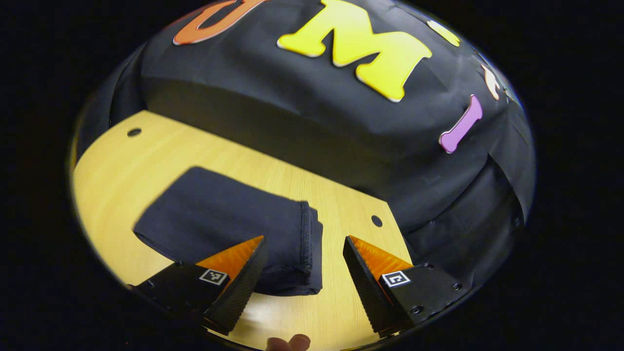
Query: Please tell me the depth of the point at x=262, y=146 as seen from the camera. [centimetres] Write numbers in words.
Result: forty-one centimetres
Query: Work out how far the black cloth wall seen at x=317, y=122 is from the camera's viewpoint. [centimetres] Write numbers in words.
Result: thirty-four centimetres
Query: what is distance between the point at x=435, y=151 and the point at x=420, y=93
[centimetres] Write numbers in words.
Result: twenty-three centimetres
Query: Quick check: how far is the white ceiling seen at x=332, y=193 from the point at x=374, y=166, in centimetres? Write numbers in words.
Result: can't see any white ceiling
